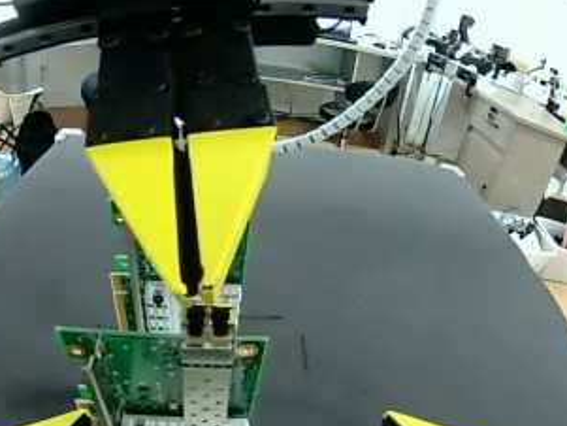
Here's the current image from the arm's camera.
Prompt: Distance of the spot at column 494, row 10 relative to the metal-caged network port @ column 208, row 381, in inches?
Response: Approximately 134.8 inches.

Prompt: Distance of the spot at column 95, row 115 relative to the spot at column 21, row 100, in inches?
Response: Approximately 83.4 inches.

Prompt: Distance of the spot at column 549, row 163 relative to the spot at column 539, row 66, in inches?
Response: Approximately 47.5 inches.

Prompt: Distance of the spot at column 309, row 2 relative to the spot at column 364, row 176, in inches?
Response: Approximately 18.5 inches.

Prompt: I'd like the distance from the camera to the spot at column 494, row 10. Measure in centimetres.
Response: 253.2 centimetres.

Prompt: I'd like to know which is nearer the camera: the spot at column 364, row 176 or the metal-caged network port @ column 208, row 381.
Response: The metal-caged network port @ column 208, row 381 is nearer the lens.

